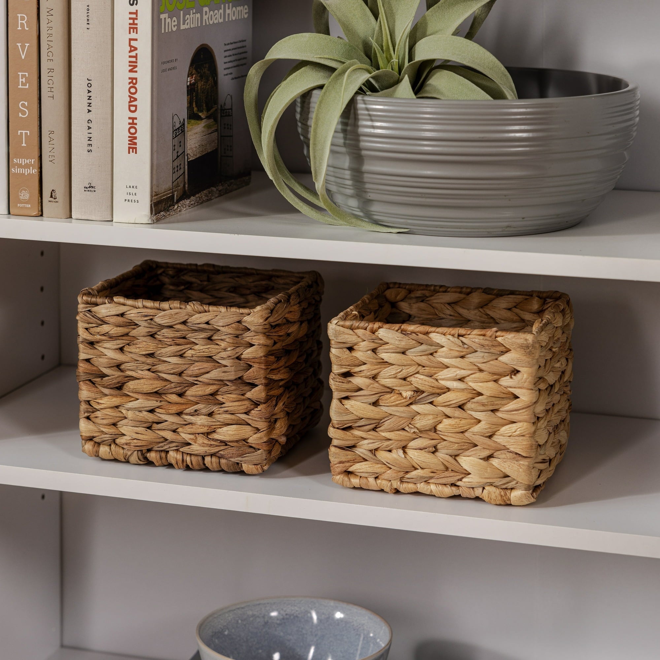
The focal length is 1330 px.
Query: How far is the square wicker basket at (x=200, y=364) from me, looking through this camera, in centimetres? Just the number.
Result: 108.3
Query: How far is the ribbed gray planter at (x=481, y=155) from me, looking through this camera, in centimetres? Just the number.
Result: 97.7
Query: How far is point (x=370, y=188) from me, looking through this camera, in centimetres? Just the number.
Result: 101.9
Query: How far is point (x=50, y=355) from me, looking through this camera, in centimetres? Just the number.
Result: 138.1
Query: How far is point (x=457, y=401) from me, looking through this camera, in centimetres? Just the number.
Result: 103.3
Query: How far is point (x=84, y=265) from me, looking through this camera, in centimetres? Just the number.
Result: 137.2
